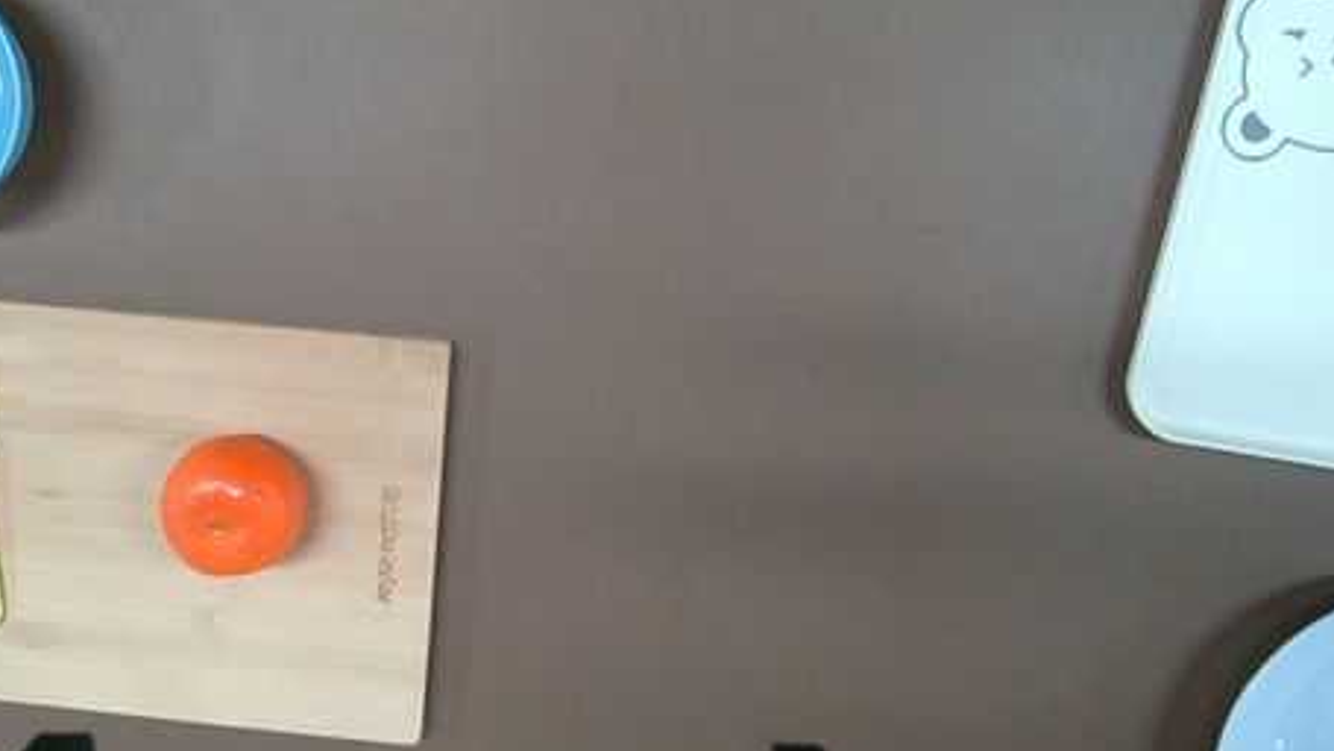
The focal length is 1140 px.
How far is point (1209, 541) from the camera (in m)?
0.636
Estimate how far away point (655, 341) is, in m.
0.627
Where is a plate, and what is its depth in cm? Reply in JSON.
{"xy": [1326, 746], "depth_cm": 64.4}
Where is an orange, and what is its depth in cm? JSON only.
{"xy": [233, 508], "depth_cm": 58.3}
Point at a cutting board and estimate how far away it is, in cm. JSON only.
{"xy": [309, 643], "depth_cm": 65.6}
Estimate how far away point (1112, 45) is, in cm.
59.1
